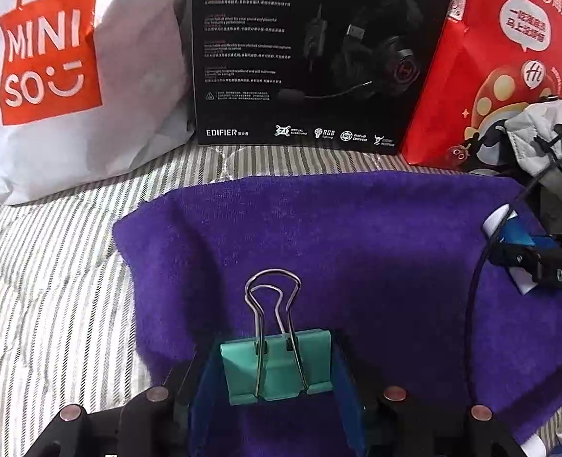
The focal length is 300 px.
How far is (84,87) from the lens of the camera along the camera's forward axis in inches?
5.82

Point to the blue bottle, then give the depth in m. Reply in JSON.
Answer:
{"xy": [512, 233], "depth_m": 0.201}

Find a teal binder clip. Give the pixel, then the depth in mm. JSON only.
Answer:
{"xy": [277, 369], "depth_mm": 104}

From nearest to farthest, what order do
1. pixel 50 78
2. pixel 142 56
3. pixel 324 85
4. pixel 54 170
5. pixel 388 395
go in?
1. pixel 388 395
2. pixel 50 78
3. pixel 142 56
4. pixel 54 170
5. pixel 324 85

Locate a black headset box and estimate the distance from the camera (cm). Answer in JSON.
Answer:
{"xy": [319, 33], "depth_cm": 20.3}

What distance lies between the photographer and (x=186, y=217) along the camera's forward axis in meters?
0.179

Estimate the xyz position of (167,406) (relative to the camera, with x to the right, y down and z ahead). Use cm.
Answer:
(-3.0, 4.6, 6.4)

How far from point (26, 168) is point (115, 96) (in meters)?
0.101

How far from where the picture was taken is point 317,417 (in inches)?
5.23

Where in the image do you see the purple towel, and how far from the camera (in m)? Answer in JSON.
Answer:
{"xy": [352, 252], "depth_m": 0.206}

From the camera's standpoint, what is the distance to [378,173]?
21.6 cm

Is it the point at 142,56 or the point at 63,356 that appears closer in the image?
the point at 63,356

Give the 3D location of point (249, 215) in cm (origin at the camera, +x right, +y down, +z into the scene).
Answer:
(-2.0, -0.9, 19.6)

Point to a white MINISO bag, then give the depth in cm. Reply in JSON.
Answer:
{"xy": [58, 57], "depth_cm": 12.4}

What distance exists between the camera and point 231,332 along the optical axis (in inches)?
6.29

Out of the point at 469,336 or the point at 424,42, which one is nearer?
the point at 469,336

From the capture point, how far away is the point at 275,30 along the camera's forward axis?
0.199 metres

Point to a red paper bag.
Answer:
(509, 52)

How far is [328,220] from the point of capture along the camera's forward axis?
8.38 inches

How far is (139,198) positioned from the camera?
23.1 cm

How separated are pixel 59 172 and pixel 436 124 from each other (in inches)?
13.53

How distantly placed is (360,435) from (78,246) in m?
0.227

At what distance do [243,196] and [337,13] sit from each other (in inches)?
6.52
